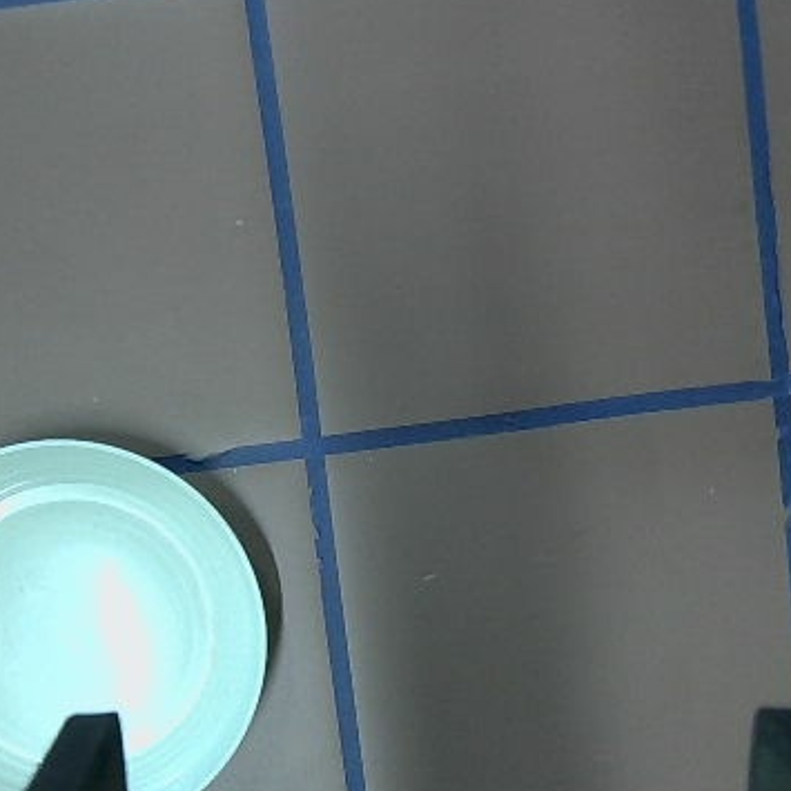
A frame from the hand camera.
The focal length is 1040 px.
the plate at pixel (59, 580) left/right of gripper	Left.
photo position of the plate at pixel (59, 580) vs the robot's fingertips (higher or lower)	Higher.
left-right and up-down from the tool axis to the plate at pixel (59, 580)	Left by 17.0 cm and down by 8.4 cm.
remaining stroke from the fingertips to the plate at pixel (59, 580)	34.6 cm.
